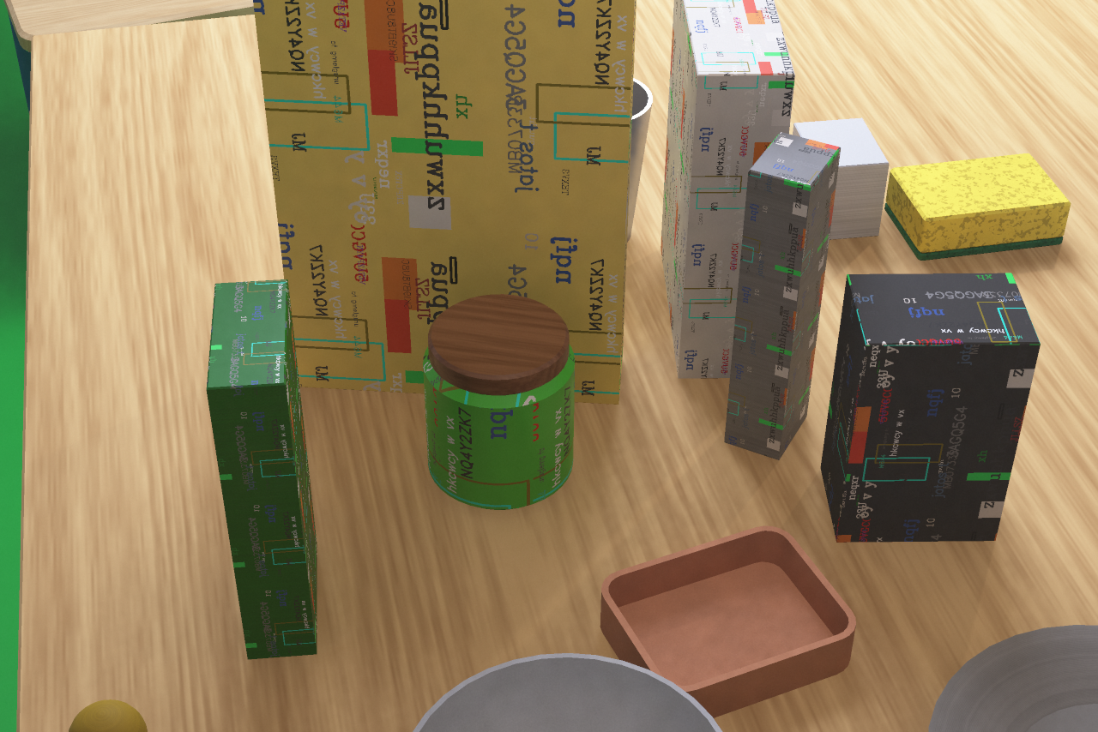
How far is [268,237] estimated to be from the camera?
4.142 ft

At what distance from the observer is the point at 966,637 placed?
0.951 m

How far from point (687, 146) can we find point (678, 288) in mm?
110

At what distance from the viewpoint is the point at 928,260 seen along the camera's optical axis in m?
1.242

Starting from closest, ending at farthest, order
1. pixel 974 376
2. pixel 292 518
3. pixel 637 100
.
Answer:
pixel 292 518, pixel 974 376, pixel 637 100

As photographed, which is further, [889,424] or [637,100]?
[637,100]

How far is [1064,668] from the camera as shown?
918 mm

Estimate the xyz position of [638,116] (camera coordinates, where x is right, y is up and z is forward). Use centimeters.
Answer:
(6.2, 17.3, 117.8)

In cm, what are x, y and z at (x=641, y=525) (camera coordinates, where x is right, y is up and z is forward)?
(5.5, -9.6, 102.0)

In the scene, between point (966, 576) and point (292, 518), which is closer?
point (292, 518)

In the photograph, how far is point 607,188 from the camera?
1.008 m

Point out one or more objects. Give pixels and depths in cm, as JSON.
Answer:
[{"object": "jar", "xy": [499, 401], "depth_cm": 97.4}, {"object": "box", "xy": [926, 405], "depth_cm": 94.5}]

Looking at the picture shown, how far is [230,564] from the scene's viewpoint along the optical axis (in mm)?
993

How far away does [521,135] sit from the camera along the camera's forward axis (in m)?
0.991

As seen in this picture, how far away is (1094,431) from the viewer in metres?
1.091

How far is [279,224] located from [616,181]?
0.209m

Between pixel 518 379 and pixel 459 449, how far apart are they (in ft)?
0.210

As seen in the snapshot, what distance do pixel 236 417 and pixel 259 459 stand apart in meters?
0.029
